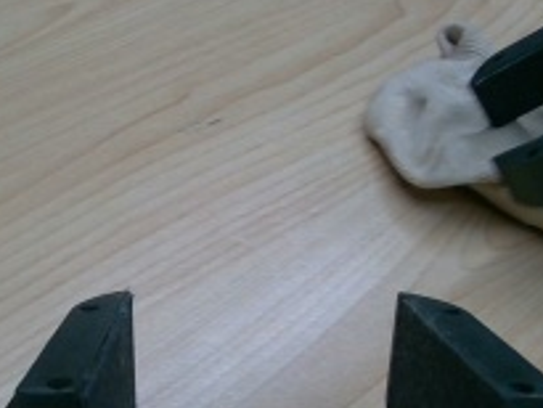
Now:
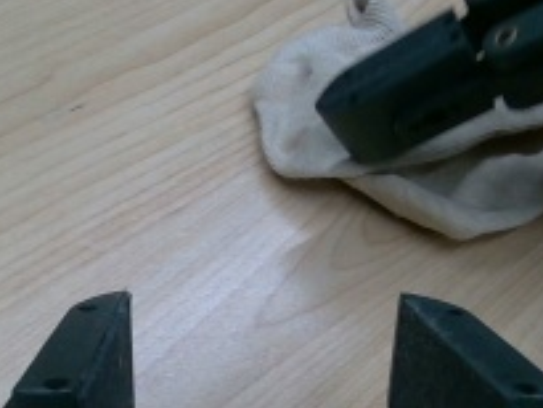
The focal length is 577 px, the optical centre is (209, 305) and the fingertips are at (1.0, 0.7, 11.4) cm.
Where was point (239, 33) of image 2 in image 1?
[353, 60]
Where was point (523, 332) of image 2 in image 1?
out of view
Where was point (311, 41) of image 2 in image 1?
[413, 75]
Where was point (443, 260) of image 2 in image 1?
out of view
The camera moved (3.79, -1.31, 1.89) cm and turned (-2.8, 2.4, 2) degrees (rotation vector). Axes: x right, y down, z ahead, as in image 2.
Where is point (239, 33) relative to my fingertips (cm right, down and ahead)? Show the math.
Same point in image 1: (353, 60)
Lens distortion: small
With the camera's turn undone = (353, 60) rotated by (2.8, -2.4, -2) degrees = (321, 24)
Shift in x = 321 - 239 = 82 px
Pixels from centre = 321 - 209 = 112 px
Depth = (focal length × move right - pixels from centre × move ahead) / shift = (577 × 3.79 - 112 × 1.89) / 82 = (2186.83 - 211.68) / 82 = 1975.15 / 82 = 24.1 cm
Right of the camera = (x - centre x) × depth / focal length = (239 - 209) × 24.1 / 577 = 1.3 cm
Down from the camera = (y - centre y) × depth / focal length = (33 - 305) × 24.1 / 577 = -11.4 cm
From the fingertips = (right, down, depth) - fingertips = (1.3, -11.4, 24.1) - (1.0, 0.7, 11.4) = (0.3, -12.1, 12.7) cm
Would closing now pinch that exact spot? no
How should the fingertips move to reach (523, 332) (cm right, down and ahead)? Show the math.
Same point in image 1: out of view, so can't triangulate
Depth by eye ≈ 16.1 cm
Right of the camera = (x - centre x) × depth / focal length = (523 - 209) × 16.1 / 577 = 8.8 cm
Down from the camera = (y - centre y) × depth / focal length = (332 - 305) × 16.1 / 577 = 0.8 cm
From the fingertips = (right, down, depth) - fingertips = (8.8, 0.8, 16.1) - (1.0, 0.7, 11.4) = (7.8, 0.1, 4.7) cm
Would closing now pinch that exact spot? no
